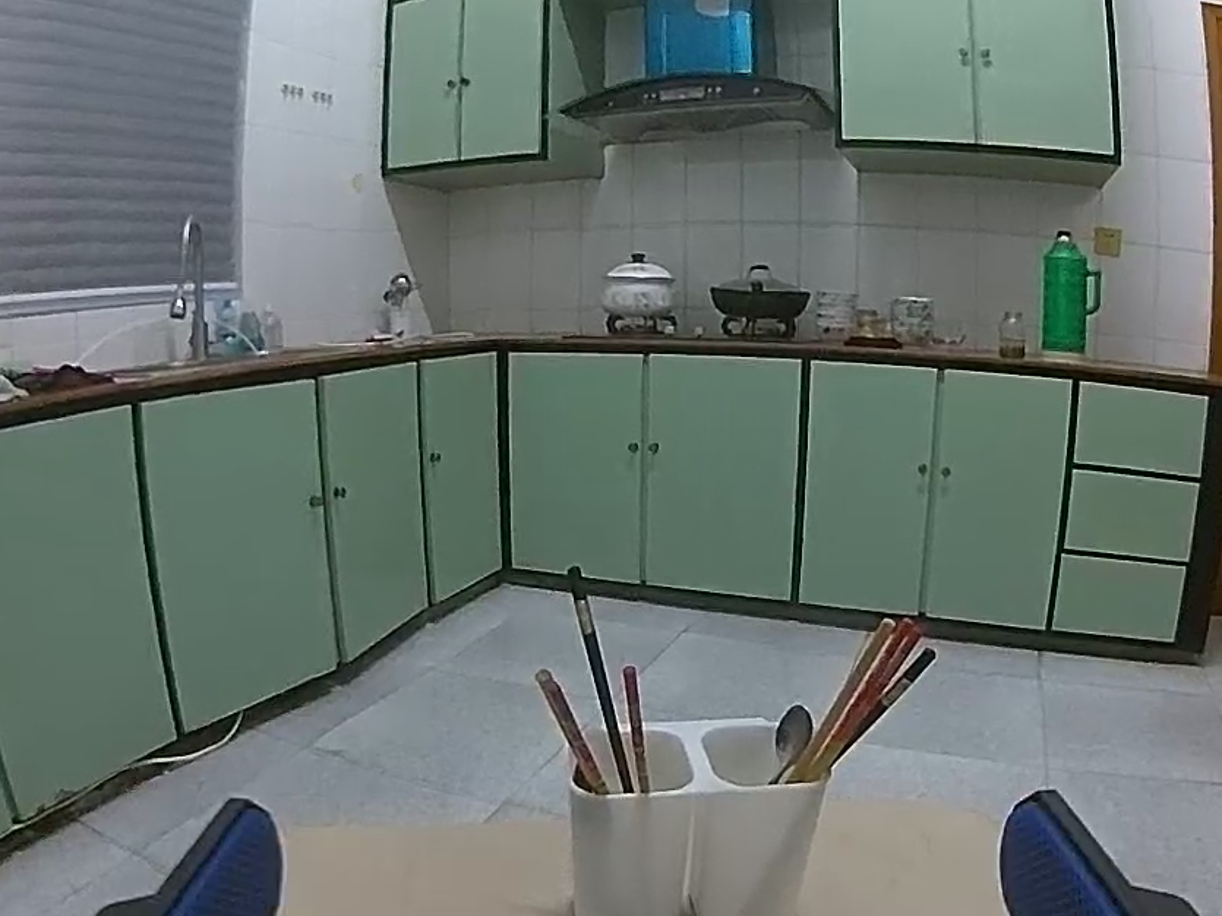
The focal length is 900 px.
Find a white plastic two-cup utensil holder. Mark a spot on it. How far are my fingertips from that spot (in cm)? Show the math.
Where the fingertips would meet: at (636, 776), depth ≈ 13.1 cm
White plastic two-cup utensil holder: at (716, 839), depth ≈ 49.4 cm
Forward = object depth - fingertip depth = 49.4 - 13.1 = 36.3 cm
Right of the fingertips ≈ 4.5 cm
Down from the fingertips ≈ 13.5 cm
Straight-line distance = √(forward² + right² + down²) = √(36.3² + 4.5² + 13.5²) = 39.0 cm
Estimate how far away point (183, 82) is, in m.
1.968
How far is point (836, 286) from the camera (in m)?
2.750
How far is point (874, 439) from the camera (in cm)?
233.0
